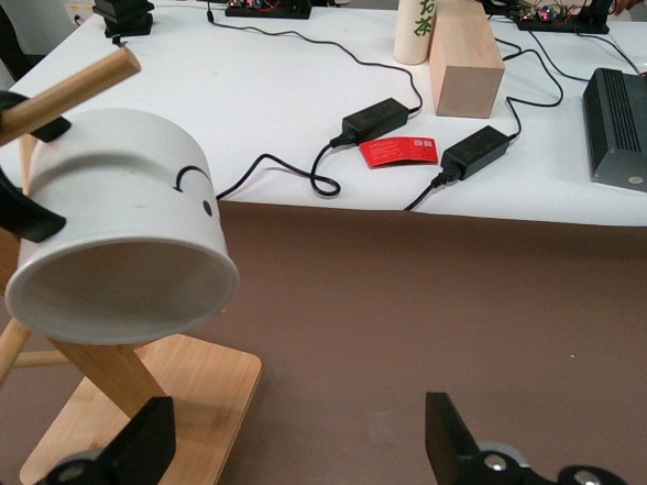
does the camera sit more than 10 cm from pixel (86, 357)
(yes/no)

Yes.

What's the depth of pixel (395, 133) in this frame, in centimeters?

71 cm from the camera.

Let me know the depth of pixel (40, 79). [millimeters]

Close to 811 mm.

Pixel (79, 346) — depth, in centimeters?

Close to 26 cm.

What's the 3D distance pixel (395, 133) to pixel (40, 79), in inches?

It's about 27 in.

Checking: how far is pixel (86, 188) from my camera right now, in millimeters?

Roughly 176 mm.

